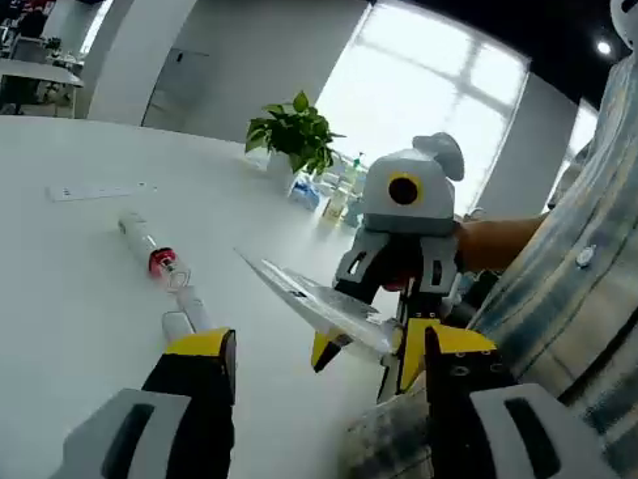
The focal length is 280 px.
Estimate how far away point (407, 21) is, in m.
2.24
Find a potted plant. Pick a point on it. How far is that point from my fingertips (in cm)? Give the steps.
Where the fingertips would meet: pixel (321, 311), depth: about 12.4 cm
Potted plant: pixel (294, 134), depth: about 103.3 cm
Forward = object depth - fingertip depth = 103.3 - 12.4 = 90.9 cm
Right of the fingertips: about -12.0 cm
Down from the fingertips: about -32.0 cm
Straight-line distance = sqrt(forward^2 + right^2 + down^2) = sqrt(90.9^2 + (-12.0)^2 + (-32.0)^2) = 97.1 cm
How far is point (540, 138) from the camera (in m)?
1.98
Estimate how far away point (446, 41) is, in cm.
216.6
